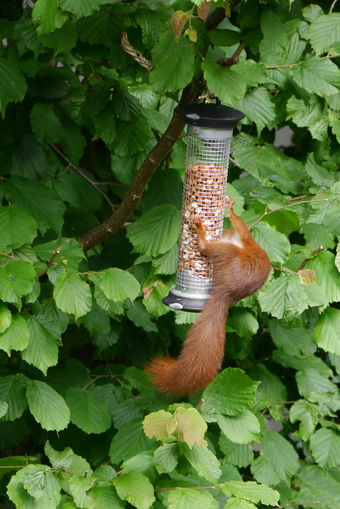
How long do you think the black plastic lid is? A rough figure will do. Answer: ~9 cm
Figure out the length of the bird feeder at (202, 198). A rough figure will do. Answer: ~32 cm
From where this photo was taken, how far away is the black plastic lid? A rough figure will do. Answer: ~109 cm
Give the depth of the tree branch at (148, 160) relative to the camera. A rough figure will do. Answer: ~124 cm
